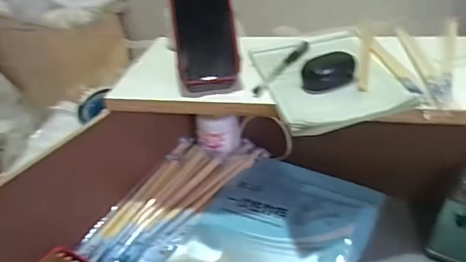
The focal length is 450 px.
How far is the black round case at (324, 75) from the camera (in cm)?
53.6
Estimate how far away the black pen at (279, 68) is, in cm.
58.6
